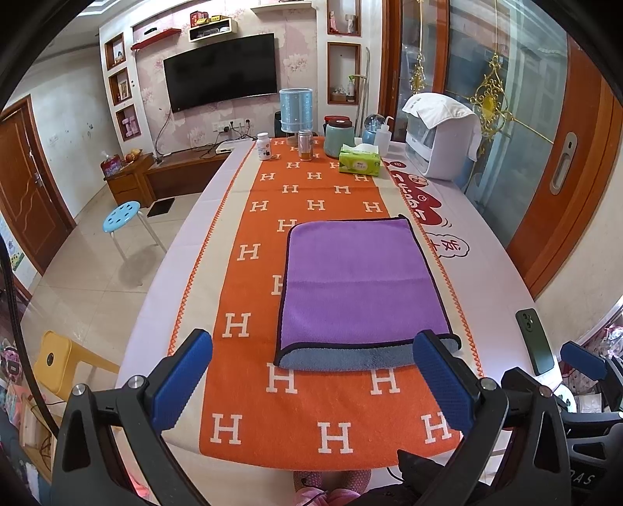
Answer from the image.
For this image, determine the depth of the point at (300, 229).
~53.3 centimetres.
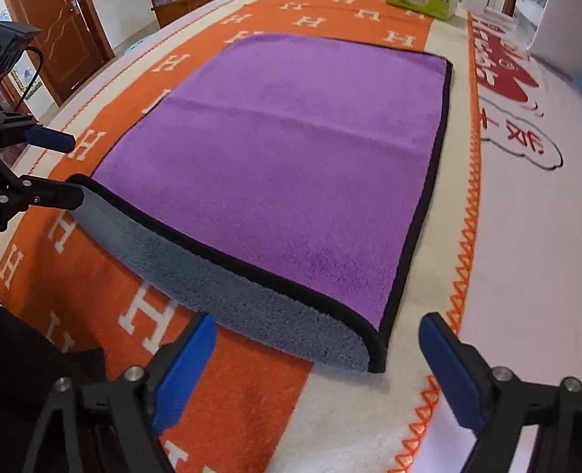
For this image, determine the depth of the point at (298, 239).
~17.3 centimetres.
